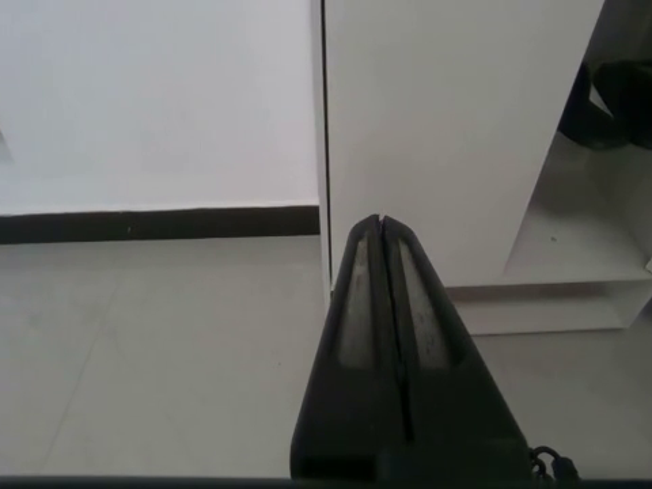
If I'm looking through this camera, how far away is the black slippers seen at x=639, y=103? In cm, please.
Answer: 52
Looking at this photo, would you say the floor seen at x=114, y=353 is nearer to the camera than the spot at x=451, y=80?
Answer: No.
Could you estimate how far the spot at x=563, y=38 is from the camera? In cm, please.
Answer: 38
Tell me if the spot at x=256, y=213 is farther away than the spot at x=583, y=311.
Answer: Yes.
how far is the floor seen at x=114, y=353 from the black slippers seen at x=639, y=103 in real life
In cm, please.
Answer: 81
